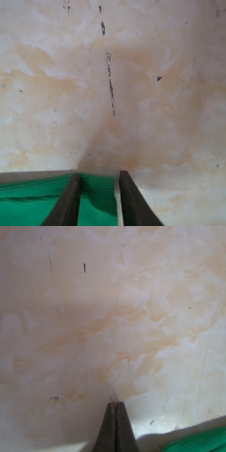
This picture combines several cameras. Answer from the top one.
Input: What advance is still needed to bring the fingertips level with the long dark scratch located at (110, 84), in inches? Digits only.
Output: 1.1
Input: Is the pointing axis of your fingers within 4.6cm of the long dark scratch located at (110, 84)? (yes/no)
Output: No.
